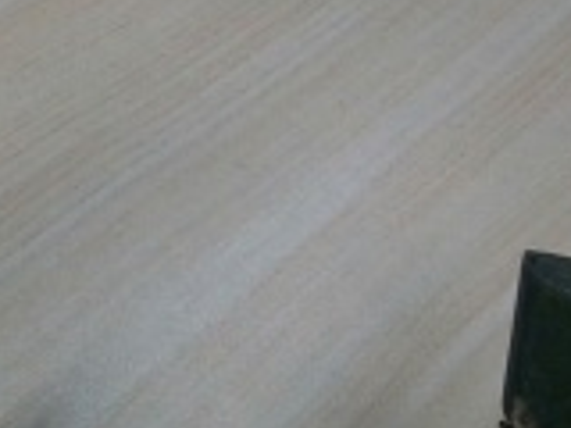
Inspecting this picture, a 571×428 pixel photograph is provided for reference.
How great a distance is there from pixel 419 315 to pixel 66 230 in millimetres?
62

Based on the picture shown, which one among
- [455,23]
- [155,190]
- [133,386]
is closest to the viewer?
[133,386]

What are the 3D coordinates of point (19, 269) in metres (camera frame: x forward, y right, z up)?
(0.126, -0.045, -0.009)

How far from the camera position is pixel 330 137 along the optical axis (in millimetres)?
150

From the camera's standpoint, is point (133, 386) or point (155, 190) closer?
point (133, 386)

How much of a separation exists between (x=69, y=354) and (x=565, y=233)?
8.9 cm

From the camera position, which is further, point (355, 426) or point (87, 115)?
point (87, 115)

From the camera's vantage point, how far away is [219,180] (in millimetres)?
141

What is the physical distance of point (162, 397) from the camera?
118 mm

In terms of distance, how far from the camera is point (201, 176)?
14.1 centimetres

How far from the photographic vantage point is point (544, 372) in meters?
0.093

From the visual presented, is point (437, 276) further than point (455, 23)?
No

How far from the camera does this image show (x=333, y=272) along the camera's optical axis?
13.4 centimetres

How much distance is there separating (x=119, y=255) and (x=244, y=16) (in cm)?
6.3

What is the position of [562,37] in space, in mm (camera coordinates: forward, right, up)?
(173, 57, 37)

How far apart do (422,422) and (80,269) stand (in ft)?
0.198

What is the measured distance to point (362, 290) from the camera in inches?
5.24

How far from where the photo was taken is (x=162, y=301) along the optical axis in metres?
0.127

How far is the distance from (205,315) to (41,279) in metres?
0.028

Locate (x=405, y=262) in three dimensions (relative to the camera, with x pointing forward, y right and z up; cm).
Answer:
(13.7, 2.0, -0.8)

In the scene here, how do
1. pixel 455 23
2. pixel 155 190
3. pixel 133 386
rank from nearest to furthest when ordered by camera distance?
pixel 133 386 < pixel 155 190 < pixel 455 23

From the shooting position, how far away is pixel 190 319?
0.126 metres

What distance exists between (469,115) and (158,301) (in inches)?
2.84
